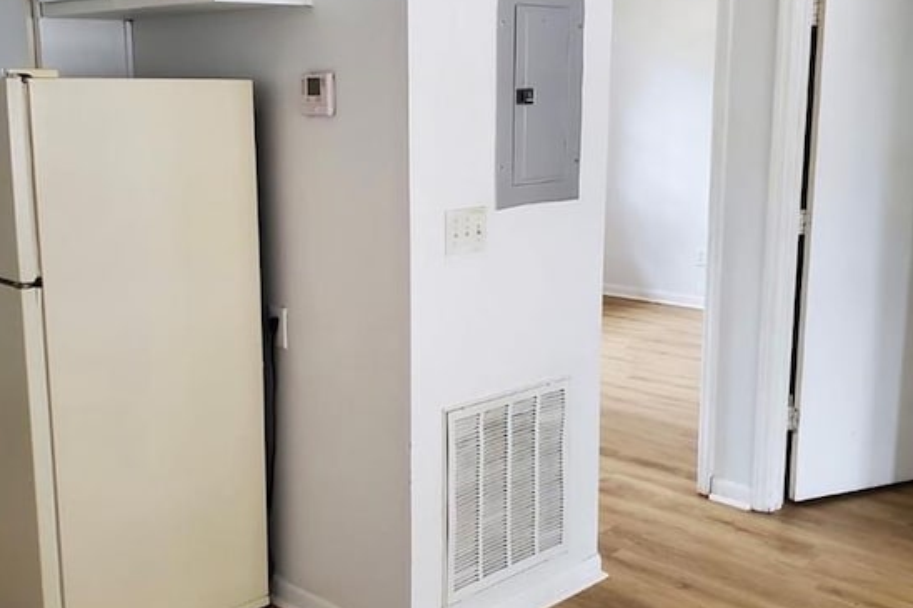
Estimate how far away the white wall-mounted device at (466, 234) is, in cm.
286.9
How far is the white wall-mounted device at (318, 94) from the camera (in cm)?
288.5
